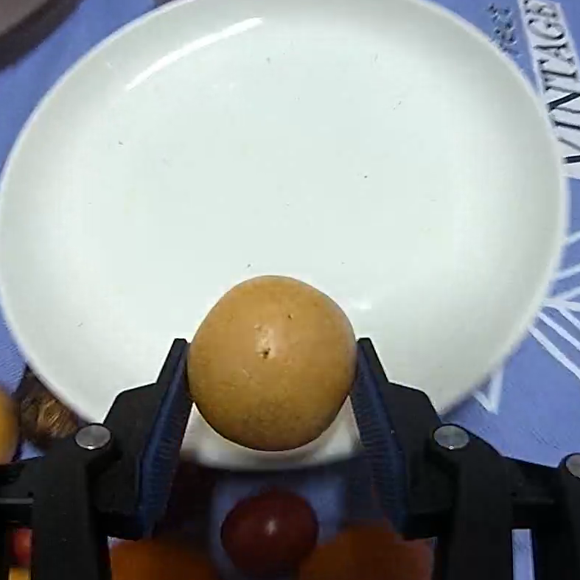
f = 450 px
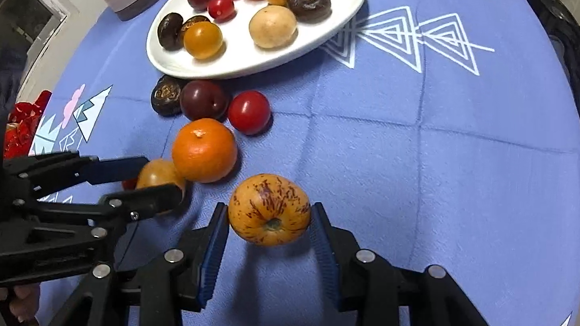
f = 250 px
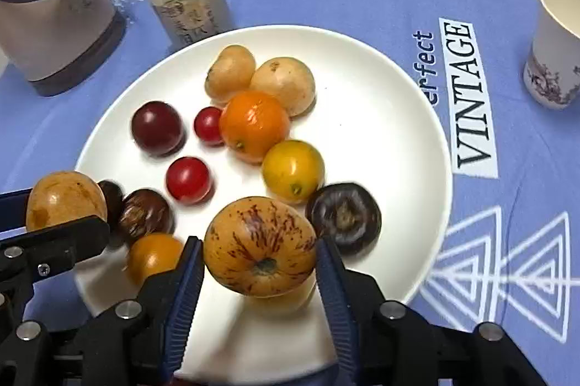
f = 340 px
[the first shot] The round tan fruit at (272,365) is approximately 4.0 centimeters in width.
